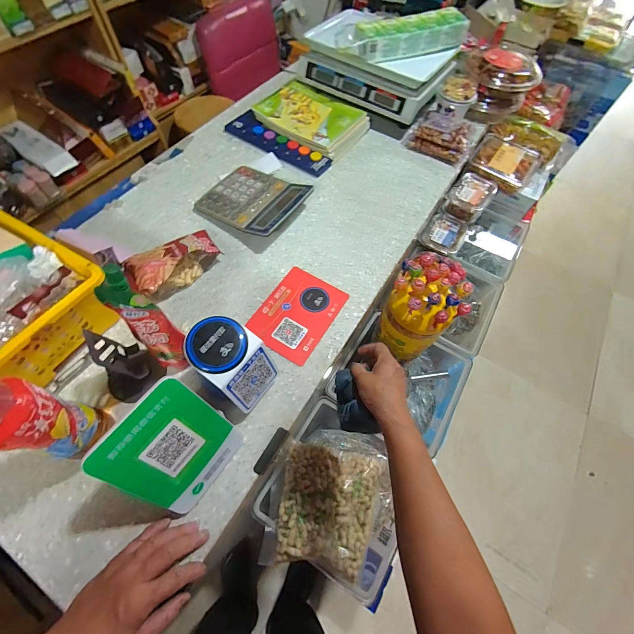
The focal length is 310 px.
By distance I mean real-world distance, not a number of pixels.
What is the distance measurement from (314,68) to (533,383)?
62.55 inches

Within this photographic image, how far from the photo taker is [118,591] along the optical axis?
0.32 meters

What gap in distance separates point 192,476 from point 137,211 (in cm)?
53.6

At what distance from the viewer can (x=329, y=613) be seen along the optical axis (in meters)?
1.07

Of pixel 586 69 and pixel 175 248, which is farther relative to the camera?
pixel 586 69

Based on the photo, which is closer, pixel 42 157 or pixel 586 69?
pixel 42 157

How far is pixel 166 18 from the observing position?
1295 millimetres

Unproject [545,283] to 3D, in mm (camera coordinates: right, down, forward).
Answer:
(1119, -163, 1524)

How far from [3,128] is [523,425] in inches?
92.59

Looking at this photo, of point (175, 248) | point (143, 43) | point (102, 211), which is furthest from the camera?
point (143, 43)

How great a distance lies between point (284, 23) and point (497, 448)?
94.04 inches

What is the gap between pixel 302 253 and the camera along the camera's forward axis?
0.60 meters

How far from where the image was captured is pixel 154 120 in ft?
4.34

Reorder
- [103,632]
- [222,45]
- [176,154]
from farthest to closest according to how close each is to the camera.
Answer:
[222,45] > [176,154] > [103,632]

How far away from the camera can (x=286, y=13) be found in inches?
64.90

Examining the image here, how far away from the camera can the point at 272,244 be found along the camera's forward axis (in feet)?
2.00

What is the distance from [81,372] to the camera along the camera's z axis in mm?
477

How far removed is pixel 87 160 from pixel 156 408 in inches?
49.34

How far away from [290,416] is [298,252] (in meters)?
0.31

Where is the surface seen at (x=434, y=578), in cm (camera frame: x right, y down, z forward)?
(11.0, 24.4, 29.1)

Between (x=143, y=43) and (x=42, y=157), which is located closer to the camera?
(x=42, y=157)

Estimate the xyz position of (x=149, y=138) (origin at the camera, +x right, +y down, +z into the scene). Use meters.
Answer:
(-0.704, -0.753, 1.311)

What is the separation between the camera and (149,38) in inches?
50.68
